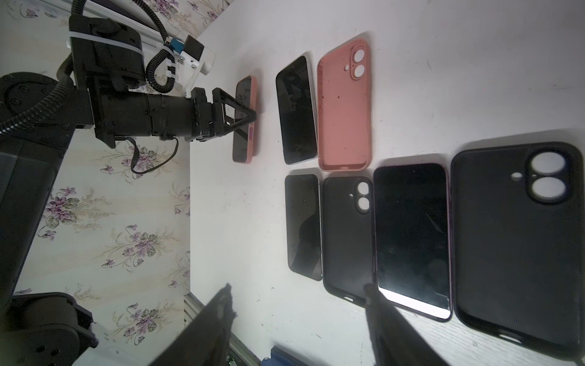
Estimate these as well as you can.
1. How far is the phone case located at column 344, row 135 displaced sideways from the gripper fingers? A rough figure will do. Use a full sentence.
The side offset from the fingertips to the phone case located at column 344, row 135 works out to 6 cm to the right.
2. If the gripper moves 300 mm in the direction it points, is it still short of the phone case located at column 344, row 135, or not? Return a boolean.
false
